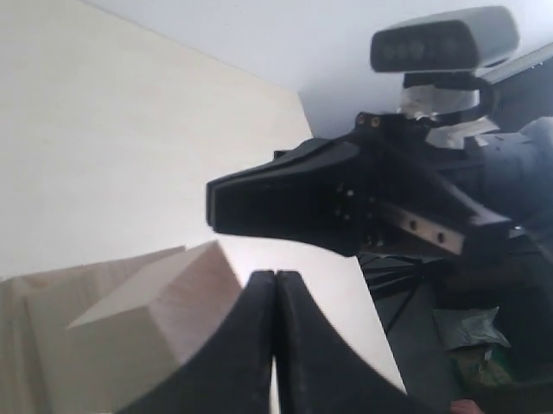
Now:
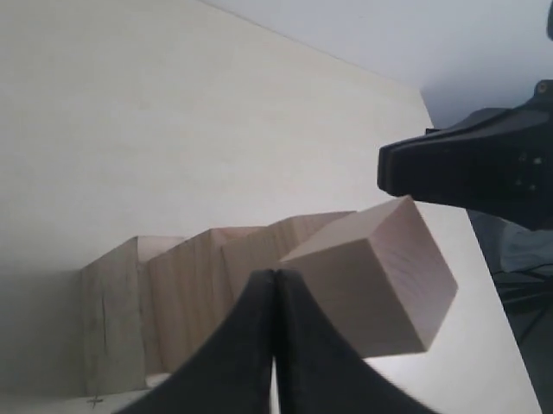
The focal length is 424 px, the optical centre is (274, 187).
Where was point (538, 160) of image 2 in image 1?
[351, 192]
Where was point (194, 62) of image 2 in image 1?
[37, 63]
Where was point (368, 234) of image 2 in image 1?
[150, 300]
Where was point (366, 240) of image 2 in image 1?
[147, 307]
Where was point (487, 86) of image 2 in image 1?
[357, 93]
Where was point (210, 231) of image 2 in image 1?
[12, 280]
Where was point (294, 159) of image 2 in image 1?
[160, 169]
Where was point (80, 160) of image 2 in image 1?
out of view
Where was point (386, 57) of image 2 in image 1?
[261, 62]
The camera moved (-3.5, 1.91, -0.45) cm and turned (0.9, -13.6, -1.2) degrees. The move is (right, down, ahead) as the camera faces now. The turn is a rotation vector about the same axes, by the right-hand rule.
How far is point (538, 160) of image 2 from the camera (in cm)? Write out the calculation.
In image 1: (351, 192)
Lens distortion: small
Without the rotation = (351, 192) rotated by (-0.9, 13.6, 1.2) degrees = (462, 202)
Disparity in x = 462 - 538 = -76 px
Pixels from centre = 462 - 274 = 188 px
Depth = (focal length * move right - pixels from centre * move ahead) / disparity = (424 * (-3.5) - 188 * (-0.45)) / (-76) = (-1484 - (-84.6)) / (-76) = -1399.4 / (-76) = 18.4 cm
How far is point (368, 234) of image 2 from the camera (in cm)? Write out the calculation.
In image 1: (150, 300)
Lens distortion: small
Without the rotation = (150, 300) rotated by (-0.9, 13.6, 1.2) degrees = (251, 301)
Disparity in x = 251 - 368 = -117 px
Pixels from centre = 251 - 274 = -23 px
Depth = (focal length * move right - pixels from centre * move ahead) / disparity = (424 * (-3.5) - (-23) * (-0.45)) / (-117) = (-1484 - 10.35) / (-117) = -1494.35 / (-117) = 12.8 cm
